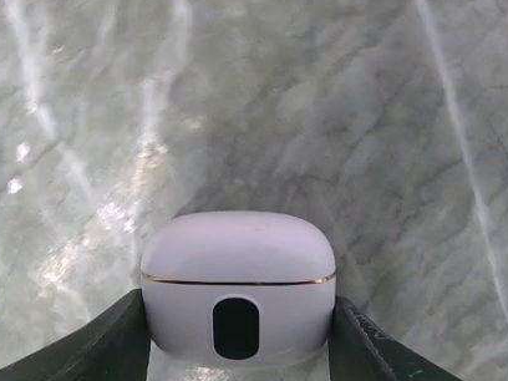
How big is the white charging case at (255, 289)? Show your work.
Physical size ~ 5.1 cm
Opposite edges: (142, 289), (334, 289)
Size in pixels = 334 - 142 = 192 px
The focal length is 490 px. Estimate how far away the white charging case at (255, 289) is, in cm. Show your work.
Depth = focal length * physical size / size in pixels = 490 * 5.1 / 192 = 13.0 cm
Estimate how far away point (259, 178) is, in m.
0.141
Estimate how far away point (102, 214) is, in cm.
14.5
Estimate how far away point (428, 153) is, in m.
0.138
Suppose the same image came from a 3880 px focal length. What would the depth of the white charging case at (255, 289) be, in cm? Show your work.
Depth = focal length * physical size / size in pixels = 3880 * 5.1 / 192 = 103.1 cm
